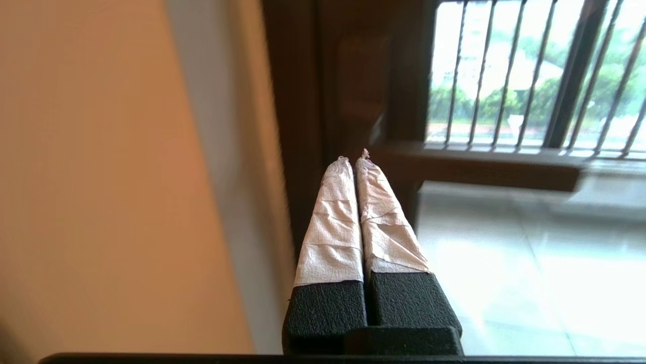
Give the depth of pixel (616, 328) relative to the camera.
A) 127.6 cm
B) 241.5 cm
A)

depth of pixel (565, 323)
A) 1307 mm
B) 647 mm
A)

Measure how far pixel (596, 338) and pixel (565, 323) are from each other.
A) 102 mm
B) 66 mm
A)

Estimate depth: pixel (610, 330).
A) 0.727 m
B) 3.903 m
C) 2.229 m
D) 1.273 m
D)

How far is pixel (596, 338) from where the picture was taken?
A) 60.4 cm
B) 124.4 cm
B)

